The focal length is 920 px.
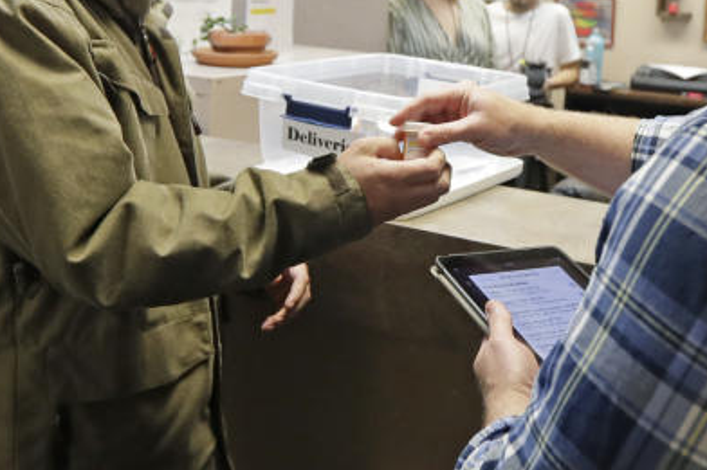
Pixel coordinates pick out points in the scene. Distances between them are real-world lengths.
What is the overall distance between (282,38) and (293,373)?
149 cm

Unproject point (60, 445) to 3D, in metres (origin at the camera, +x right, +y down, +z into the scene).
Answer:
(-0.31, 0.23, 1.12)

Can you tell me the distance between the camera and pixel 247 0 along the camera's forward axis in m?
2.61

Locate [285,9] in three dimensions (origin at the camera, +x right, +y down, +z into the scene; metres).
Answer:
(-0.19, -0.67, 2.75)

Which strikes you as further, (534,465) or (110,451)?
(110,451)

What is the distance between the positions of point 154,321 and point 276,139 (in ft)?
1.42

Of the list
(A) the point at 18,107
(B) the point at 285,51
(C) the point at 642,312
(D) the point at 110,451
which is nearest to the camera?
(C) the point at 642,312

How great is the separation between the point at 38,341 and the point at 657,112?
3.74 meters

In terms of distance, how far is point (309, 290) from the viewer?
1364 mm

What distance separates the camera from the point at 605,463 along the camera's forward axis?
1.68 feet

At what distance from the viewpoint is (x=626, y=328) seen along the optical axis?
504mm

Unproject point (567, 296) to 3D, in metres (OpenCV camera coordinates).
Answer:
(0.23, 0.07, 0.96)

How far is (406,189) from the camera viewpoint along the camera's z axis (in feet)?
3.45

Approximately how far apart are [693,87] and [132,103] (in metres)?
3.72

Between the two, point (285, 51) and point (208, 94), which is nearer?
point (208, 94)

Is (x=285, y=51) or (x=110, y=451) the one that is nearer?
(x=110, y=451)

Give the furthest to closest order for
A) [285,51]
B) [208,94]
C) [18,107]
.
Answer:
[285,51] > [208,94] > [18,107]

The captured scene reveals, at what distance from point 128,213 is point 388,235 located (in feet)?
1.28

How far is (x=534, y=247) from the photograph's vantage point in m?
1.04

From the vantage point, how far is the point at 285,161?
1.47 meters

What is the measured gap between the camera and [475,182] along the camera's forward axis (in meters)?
1.35

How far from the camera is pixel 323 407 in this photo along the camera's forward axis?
1.45 meters

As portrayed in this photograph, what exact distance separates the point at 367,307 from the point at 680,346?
2.80 ft
